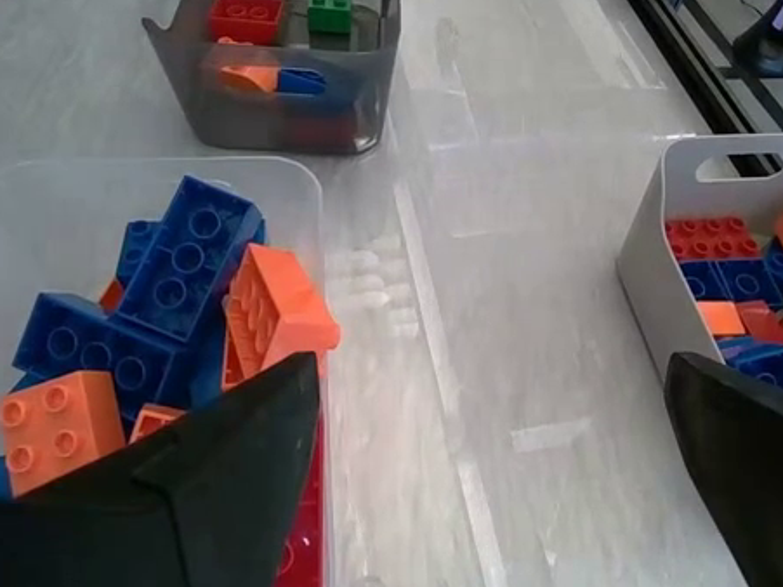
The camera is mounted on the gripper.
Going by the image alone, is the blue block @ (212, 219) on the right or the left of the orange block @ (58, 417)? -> Right
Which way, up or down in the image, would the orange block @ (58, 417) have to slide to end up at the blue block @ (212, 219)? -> Up
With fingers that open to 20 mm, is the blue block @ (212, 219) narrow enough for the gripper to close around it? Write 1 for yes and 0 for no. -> 0
